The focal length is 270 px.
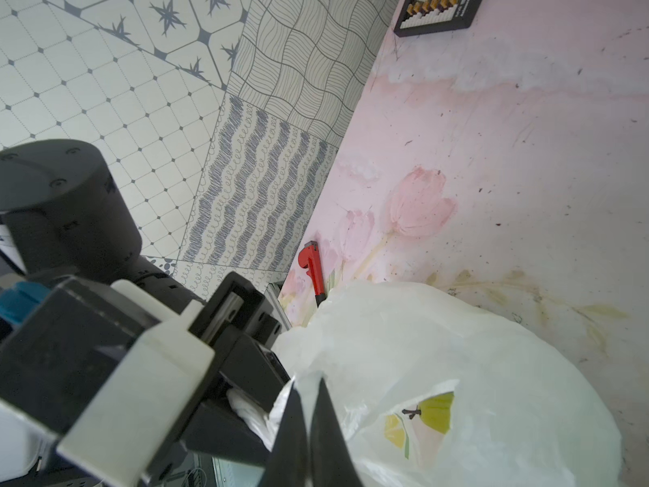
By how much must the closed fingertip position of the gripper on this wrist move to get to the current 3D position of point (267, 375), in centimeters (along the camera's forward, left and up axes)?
(4.6, 2.4, -1.6)

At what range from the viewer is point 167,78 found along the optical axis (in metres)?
0.438

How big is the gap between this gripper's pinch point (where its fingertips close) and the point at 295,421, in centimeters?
2.2

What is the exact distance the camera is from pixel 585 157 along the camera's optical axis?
0.302 meters

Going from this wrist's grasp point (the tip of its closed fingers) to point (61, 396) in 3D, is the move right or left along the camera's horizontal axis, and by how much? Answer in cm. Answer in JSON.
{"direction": "left", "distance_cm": 5.3}

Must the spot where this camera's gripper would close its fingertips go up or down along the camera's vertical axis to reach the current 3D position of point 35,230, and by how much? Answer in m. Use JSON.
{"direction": "up", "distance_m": 0.054}

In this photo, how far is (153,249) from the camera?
21.84 inches

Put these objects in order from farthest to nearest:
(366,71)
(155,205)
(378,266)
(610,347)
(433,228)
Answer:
(366,71), (155,205), (378,266), (433,228), (610,347)

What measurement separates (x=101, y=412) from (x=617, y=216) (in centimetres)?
39.9

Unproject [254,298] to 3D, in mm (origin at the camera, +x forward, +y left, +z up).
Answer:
(174, 46, -33)

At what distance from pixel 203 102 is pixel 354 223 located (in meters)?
0.354

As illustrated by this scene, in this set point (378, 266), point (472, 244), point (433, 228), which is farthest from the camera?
point (378, 266)

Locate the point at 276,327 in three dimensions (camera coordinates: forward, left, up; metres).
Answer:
(0.199, 0.036, -0.057)

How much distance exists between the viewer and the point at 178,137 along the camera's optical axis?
0.486 m

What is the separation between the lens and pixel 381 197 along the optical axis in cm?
50.1

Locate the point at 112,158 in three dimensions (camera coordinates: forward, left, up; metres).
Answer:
(0.447, 0.373, 0.139)

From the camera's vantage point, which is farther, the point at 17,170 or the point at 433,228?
the point at 433,228

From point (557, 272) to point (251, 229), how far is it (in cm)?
55.4

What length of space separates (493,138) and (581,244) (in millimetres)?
154

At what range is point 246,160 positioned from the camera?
1.876ft

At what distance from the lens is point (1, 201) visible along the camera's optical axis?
0.362ft

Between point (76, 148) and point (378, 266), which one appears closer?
point (76, 148)

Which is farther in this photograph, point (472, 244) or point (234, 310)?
point (472, 244)

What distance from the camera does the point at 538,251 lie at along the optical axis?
0.321 meters

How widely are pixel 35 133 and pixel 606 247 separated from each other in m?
0.740

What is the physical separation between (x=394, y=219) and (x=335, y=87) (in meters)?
0.326

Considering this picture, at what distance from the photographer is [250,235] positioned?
2.176ft
